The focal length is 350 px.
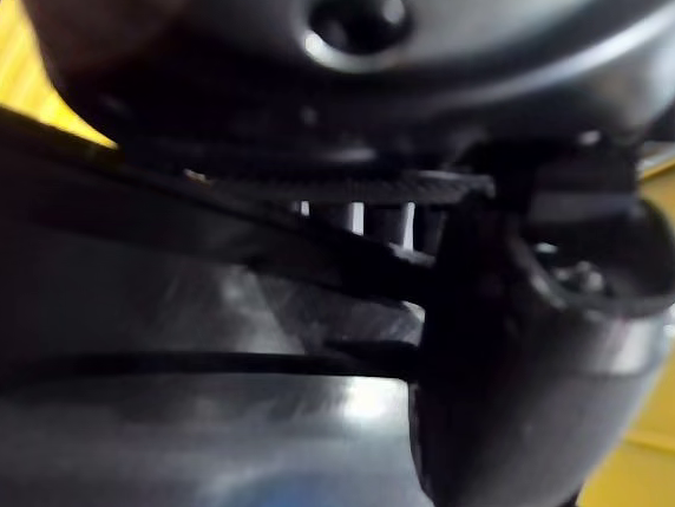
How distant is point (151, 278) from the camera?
66 mm

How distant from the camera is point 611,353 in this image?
0.146 ft

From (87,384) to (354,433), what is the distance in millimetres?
59

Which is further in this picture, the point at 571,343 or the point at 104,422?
the point at 104,422

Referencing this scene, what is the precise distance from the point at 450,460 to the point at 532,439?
0.67 inches

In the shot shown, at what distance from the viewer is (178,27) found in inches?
1.76

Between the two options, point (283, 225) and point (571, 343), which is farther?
point (283, 225)

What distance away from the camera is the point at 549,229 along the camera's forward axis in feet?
0.165

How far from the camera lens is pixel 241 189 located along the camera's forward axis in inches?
2.69

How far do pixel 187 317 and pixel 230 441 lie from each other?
3.2 cm

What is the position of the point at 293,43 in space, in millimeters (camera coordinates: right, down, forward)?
(-5, -26, 45)

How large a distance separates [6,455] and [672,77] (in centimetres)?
12.2

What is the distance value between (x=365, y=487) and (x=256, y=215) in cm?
7.8

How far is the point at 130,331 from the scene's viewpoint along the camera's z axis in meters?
0.068

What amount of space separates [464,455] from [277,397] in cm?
4.1

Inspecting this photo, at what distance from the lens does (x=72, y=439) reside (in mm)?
69

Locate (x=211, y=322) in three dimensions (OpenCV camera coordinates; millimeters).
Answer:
(-25, 14, 71)

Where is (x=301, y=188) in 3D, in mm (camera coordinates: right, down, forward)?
(-7, -12, 69)

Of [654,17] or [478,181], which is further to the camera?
[478,181]

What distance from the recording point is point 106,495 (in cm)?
7.2

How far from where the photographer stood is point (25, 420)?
0.065 metres
